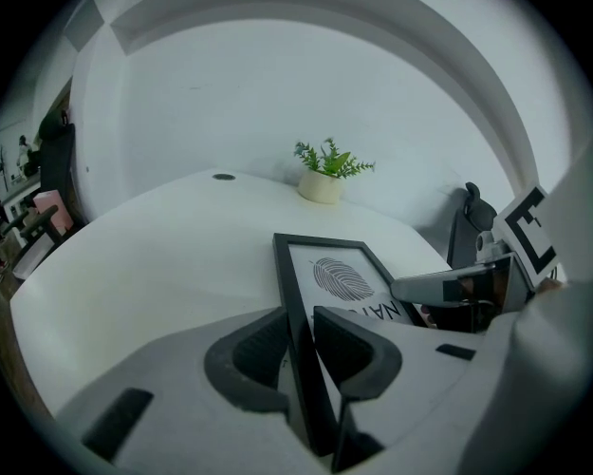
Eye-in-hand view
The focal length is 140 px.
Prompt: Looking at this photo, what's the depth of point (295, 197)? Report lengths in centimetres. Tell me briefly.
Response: The estimated depth of point (295, 197) from the camera is 38cm.

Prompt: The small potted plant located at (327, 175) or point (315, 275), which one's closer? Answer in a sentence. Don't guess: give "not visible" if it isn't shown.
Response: Comparing point (315, 275) with the small potted plant located at (327, 175), the nearer to the camera is point (315, 275).

